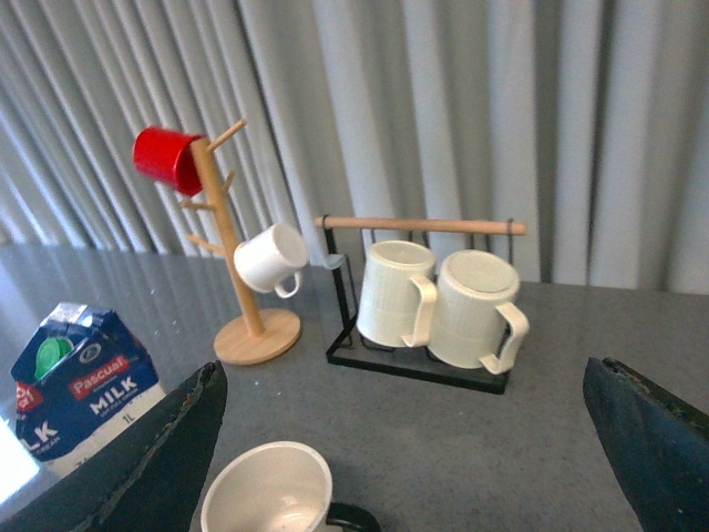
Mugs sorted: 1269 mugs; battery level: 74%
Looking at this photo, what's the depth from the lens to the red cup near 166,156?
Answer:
It's roughly 51.6 cm from the lens.
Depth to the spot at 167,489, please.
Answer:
That's 7.5 cm.
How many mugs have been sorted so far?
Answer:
1269 mugs
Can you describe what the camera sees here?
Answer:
Several mugs are arranged on a dark grey surface, with some hanging on a wooden mug tree and two on a black metal rack with a wooden bar. A milk carton is on the left, and a white cup is near the bottom between two dark gripper fingers. Pale pleated curtains hang behind everything.
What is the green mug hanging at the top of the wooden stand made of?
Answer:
The mug hanging there is red, not green.
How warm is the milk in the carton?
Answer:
I can't tell the milk's temperature from a photo.
